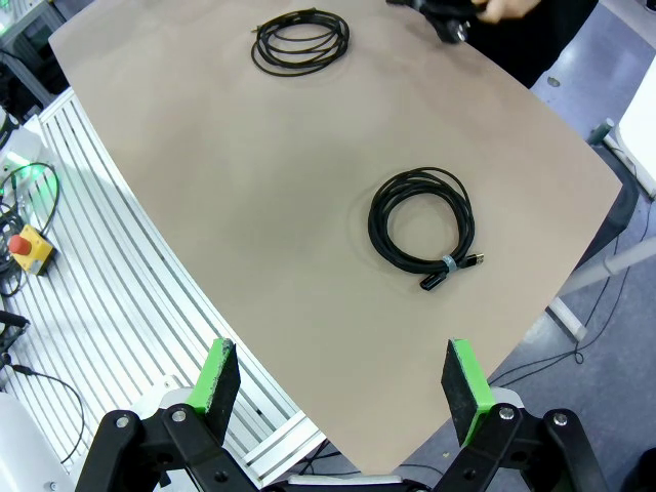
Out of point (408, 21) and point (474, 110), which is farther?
point (408, 21)

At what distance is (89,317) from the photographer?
59.2 cm

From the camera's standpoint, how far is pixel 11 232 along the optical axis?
0.62 meters

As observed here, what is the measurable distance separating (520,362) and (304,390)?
3.757 ft

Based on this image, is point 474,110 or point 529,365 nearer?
point 474,110

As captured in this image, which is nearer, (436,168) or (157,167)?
(436,168)

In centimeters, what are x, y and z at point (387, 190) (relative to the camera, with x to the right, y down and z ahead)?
(7.4, -8.3, 46.1)

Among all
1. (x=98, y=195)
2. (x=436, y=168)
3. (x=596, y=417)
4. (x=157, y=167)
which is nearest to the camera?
(x=436, y=168)

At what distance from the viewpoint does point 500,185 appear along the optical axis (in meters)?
0.48

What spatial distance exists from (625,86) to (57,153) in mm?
2855

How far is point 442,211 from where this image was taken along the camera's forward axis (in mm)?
470

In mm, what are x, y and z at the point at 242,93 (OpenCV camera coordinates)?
(-138, -255, 536)

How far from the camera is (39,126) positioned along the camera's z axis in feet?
2.38

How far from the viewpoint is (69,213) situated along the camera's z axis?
2.151 ft

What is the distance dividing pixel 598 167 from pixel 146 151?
73.2 cm

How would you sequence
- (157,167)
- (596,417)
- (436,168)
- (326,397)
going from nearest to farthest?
(326,397), (436,168), (157,167), (596,417)

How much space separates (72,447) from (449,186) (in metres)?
0.80

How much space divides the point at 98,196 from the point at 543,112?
0.86 meters

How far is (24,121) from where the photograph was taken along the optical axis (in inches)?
55.39

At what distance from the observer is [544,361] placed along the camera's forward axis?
4.047ft

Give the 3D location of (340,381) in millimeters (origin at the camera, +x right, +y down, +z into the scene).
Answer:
(13, 147, 415)

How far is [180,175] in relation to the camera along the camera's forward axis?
499mm

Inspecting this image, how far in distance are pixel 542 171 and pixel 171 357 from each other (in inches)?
26.11
